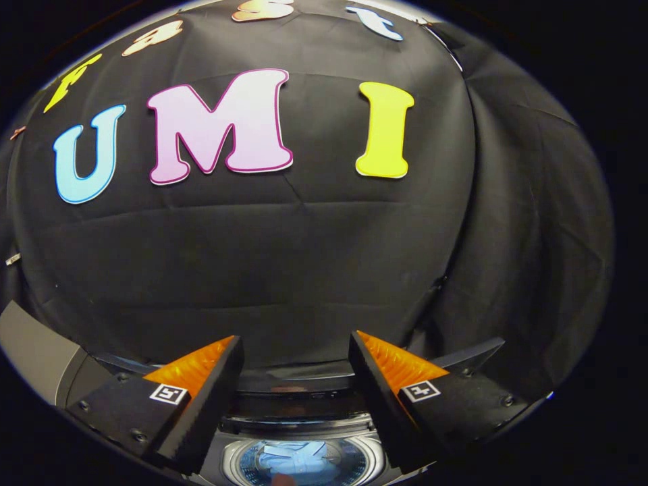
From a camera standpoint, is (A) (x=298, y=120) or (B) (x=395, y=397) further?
(A) (x=298, y=120)

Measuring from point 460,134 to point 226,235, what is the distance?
2.524 feet

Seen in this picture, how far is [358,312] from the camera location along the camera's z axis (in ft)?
2.230

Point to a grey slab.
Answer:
(40, 351)

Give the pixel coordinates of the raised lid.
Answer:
(293,383)

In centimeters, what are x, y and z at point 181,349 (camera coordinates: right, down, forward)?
(-52.5, 46.3, 60.9)

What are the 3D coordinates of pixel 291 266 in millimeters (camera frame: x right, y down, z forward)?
(-85, 71, 568)

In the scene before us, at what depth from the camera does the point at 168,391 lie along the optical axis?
0.051 meters

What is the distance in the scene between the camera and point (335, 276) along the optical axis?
0.606m

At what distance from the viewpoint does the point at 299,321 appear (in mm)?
646

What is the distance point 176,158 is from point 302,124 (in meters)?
0.312

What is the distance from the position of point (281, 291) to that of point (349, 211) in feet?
1.005

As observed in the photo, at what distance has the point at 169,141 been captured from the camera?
377mm

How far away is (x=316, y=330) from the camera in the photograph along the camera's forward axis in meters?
0.677

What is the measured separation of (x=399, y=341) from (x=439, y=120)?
37.26 inches

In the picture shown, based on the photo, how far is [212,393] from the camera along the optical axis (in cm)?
6.6

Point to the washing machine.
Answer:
(300, 433)

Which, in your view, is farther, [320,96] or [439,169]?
[439,169]

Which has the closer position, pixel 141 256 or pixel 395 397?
pixel 395 397

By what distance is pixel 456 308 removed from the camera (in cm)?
64.9
